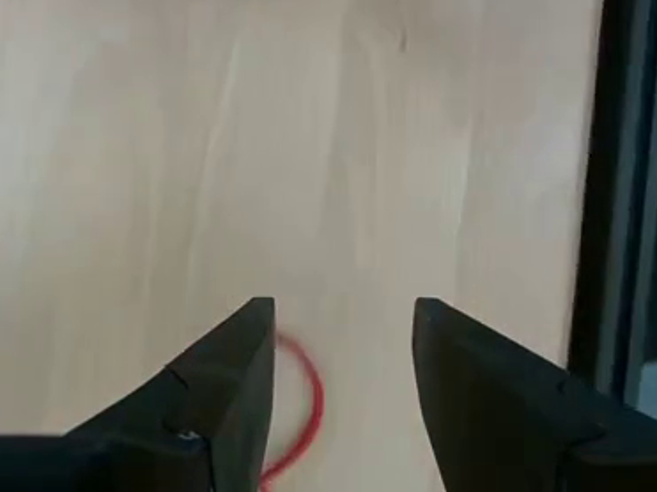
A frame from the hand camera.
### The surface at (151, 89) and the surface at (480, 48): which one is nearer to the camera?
The surface at (151, 89) sits closer.

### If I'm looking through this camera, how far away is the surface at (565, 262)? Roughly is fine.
I'd estimate 20 cm.

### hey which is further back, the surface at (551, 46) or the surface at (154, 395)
It's the surface at (551, 46).

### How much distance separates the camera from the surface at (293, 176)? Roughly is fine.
It's 17 cm away.

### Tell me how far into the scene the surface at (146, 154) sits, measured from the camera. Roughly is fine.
About 15 cm from the camera.

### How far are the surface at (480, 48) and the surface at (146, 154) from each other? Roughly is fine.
Around 11 cm.

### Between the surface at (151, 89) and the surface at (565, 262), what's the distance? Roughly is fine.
Around 15 cm.

